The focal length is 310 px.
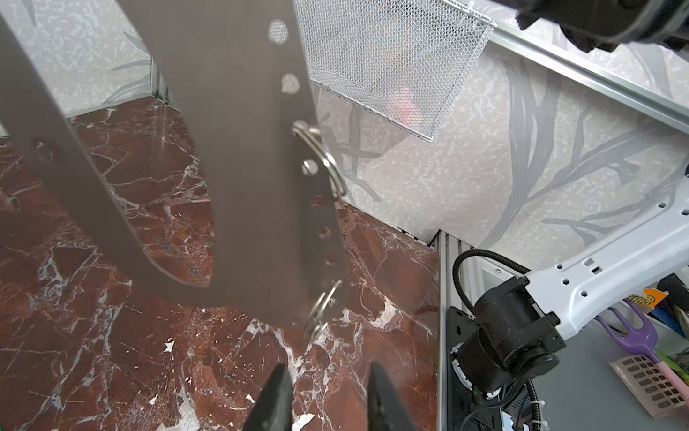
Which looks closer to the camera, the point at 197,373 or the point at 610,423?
the point at 197,373

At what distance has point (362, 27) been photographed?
22.42 inches

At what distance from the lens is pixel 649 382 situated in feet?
1.918

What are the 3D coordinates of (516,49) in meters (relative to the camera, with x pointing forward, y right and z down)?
(0.519, 0.280, -0.254)

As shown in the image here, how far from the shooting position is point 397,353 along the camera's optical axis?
0.445 metres

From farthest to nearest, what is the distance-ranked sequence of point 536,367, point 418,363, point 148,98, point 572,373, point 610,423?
point 148,98 > point 572,373 > point 610,423 > point 418,363 > point 536,367

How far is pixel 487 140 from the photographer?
0.618 m

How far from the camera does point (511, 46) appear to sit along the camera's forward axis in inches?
20.44

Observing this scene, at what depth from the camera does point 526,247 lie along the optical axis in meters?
0.700

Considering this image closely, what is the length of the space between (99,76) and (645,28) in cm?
77.8

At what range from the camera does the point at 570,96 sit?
551 mm

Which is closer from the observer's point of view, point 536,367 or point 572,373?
point 536,367

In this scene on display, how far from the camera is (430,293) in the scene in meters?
0.561

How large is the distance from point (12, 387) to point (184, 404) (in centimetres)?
14.1

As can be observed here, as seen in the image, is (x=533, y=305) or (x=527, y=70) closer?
(x=533, y=305)

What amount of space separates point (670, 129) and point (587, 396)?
425mm

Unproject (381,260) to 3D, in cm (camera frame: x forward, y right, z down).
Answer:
(57.4, 6.5, 7.4)

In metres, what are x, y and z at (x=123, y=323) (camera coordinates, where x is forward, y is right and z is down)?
(0.331, -0.237, 0.107)

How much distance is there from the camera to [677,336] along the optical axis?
2.106 feet

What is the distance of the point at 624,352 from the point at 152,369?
0.811 m

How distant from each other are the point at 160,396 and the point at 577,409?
56.9 centimetres

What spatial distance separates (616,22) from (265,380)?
37.7 cm

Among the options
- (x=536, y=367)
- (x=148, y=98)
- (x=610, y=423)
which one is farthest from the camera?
(x=148, y=98)
